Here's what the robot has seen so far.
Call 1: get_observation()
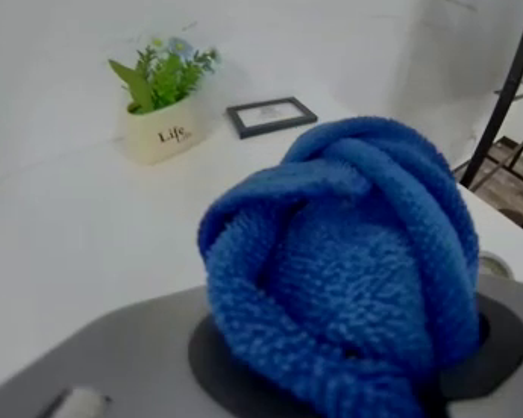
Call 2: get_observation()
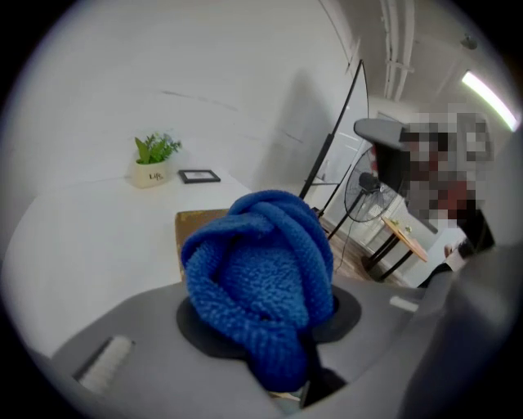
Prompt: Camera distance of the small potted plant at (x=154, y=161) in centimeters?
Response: ~30.6 centimetres

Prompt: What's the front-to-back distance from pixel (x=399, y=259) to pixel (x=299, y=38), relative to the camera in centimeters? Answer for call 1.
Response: ~32.0 centimetres

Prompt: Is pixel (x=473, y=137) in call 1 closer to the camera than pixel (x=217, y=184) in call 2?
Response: no

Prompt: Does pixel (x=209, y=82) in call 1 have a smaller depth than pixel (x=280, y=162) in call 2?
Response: yes

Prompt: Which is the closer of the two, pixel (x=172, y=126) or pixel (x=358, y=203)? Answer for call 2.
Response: pixel (x=172, y=126)

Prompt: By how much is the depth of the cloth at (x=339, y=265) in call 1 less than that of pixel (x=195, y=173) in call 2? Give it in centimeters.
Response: 41.8 centimetres

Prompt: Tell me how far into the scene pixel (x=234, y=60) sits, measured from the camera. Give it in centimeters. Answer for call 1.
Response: ~38.5 centimetres

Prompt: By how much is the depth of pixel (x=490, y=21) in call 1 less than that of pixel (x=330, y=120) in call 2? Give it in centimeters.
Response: 62.2 centimetres

